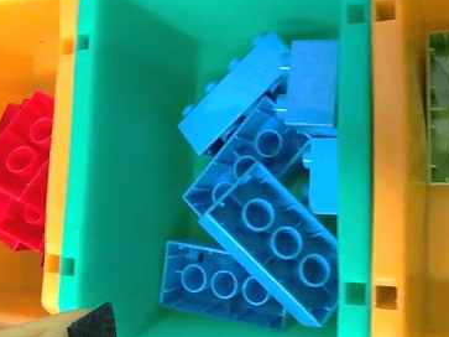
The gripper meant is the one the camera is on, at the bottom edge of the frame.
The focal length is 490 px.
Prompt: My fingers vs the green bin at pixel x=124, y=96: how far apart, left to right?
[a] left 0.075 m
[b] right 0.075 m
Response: [a] left 0.075 m

